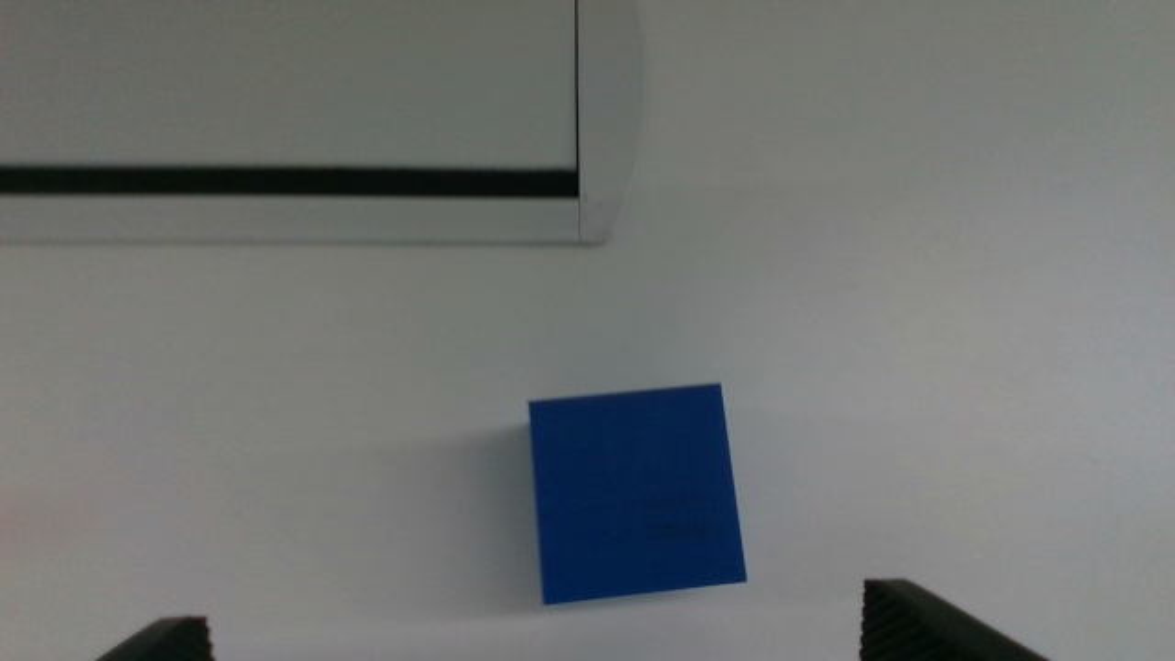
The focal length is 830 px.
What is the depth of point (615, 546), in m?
0.195
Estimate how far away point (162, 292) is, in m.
0.259
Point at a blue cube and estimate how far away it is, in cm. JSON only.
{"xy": [634, 476], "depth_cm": 19.7}
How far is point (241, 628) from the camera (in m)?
0.247
